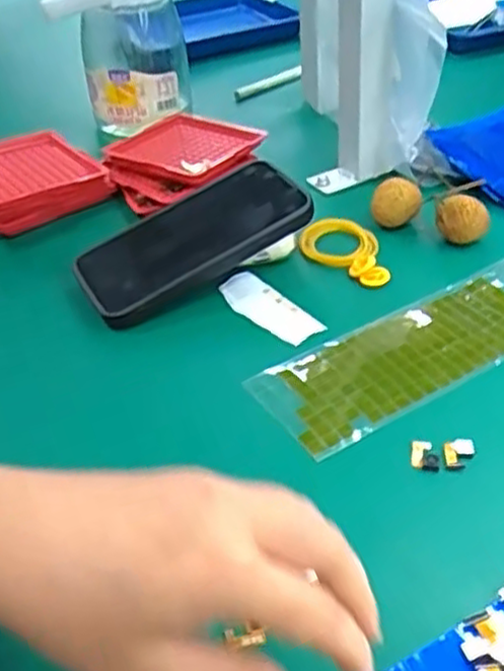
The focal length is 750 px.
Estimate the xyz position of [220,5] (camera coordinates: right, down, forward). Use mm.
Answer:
(-44, -459, 1042)

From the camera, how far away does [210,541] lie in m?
0.225

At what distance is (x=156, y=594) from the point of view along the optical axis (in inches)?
8.62

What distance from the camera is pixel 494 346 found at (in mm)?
461

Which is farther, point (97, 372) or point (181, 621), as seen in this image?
point (97, 372)

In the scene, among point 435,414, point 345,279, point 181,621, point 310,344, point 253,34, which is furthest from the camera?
point 253,34

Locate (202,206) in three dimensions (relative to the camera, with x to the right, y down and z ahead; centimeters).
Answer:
(-3.6, -9.3, 54.0)

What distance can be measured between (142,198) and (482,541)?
1.216 ft

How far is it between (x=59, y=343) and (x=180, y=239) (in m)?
0.125

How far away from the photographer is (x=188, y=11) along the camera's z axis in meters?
0.982

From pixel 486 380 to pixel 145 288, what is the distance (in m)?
0.214

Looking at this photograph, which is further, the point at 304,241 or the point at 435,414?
the point at 304,241

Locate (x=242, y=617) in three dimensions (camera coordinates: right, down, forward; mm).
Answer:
(-3, 85, 227)

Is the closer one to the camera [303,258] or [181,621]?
[181,621]

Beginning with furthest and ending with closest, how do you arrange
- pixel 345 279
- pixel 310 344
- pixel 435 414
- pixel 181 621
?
pixel 345 279 → pixel 310 344 → pixel 435 414 → pixel 181 621

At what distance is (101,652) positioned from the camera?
22.2 centimetres

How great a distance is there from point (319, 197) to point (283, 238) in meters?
0.118

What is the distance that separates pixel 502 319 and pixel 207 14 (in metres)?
0.721

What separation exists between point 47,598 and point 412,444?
0.739ft

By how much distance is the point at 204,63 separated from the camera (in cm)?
87.6

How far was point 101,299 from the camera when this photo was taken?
0.478 metres

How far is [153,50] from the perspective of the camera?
74.0cm

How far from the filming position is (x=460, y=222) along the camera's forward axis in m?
0.523
